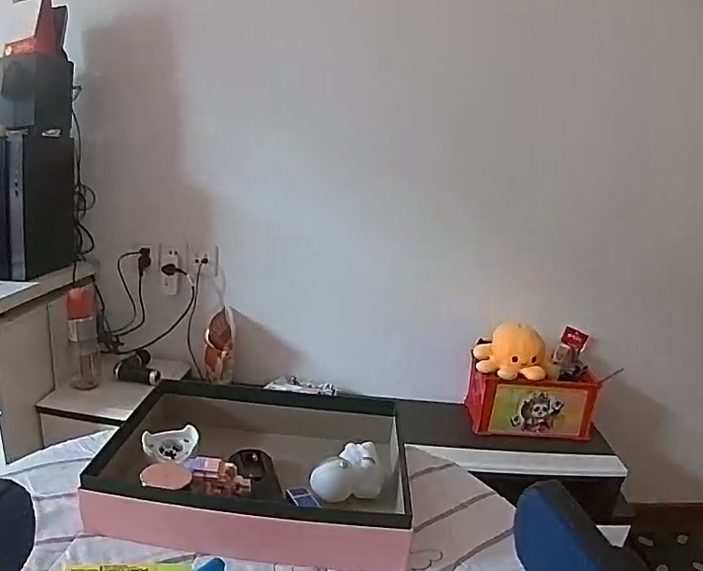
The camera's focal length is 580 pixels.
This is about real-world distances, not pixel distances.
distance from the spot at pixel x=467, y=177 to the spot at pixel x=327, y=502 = 1.15 m
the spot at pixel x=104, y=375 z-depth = 1.43 m
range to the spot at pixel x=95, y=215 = 1.54 m
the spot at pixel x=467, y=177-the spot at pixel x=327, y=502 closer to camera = the spot at pixel x=327, y=502
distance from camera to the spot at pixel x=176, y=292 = 1.56 m
